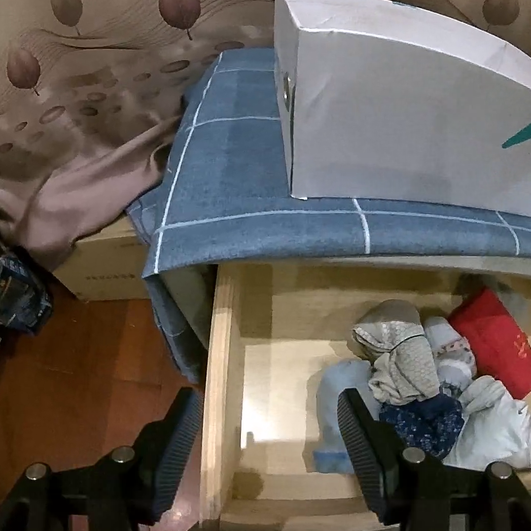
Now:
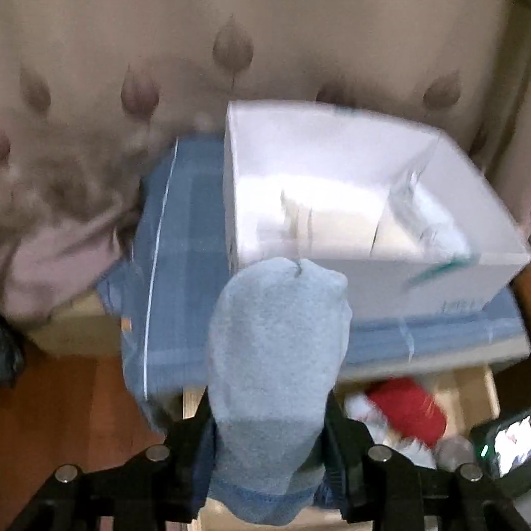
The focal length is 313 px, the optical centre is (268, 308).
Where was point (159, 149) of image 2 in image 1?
[202, 63]
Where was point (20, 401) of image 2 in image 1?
[43, 349]
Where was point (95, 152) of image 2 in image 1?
[131, 64]
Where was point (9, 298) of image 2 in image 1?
[34, 230]
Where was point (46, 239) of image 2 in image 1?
[78, 166]
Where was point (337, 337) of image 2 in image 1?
moved
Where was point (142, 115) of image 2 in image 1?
[183, 24]
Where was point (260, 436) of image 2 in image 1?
moved
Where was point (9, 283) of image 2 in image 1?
[35, 214]
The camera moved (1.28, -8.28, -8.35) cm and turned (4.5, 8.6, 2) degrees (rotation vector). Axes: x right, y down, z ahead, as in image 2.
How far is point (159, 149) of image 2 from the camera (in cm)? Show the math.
In image 1: (202, 63)
Lens distortion: too large to triangulate
Depth by eye ≈ 46.5 cm
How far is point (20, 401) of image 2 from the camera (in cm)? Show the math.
In image 1: (43, 349)
Lens distortion: too large to triangulate
Depth by eye ≈ 63.7 cm
